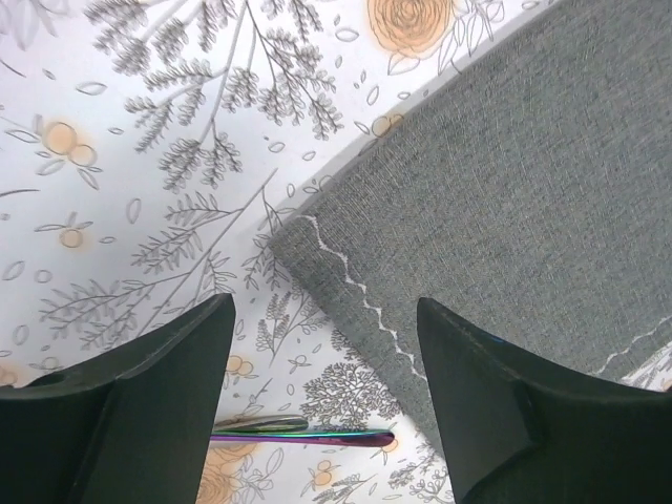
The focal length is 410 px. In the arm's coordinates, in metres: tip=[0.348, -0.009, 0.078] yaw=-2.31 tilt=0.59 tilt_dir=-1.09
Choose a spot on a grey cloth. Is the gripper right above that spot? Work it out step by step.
Grey cloth: at (515, 204)
Spot straight below the gripper: (298, 254)
Offset right in the picture ≈ 0.118 m
Offset up in the picture ≈ 0.021 m
Picture right, in the arm's axes = (cos(yaw), sin(yaw)) = (cos(-2.31), sin(-2.31)) = (-0.674, -0.739)
Picture up, in the arm's axes = (-sin(yaw), cos(yaw)) = (0.739, -0.674)
Move = offset right · picture right + offset up · picture up = 0.118 · (-0.674, -0.739) + 0.021 · (0.739, -0.674) = (-0.064, -0.101) m
New position = tip + move = (0.348, -0.009) + (-0.064, -0.101) = (0.284, -0.110) m
Length of the move = √((-0.064)² + (-0.101)²) = 0.120 m
Lined up (within 0.02 m)? 0.120 ≥ 0.02, so no
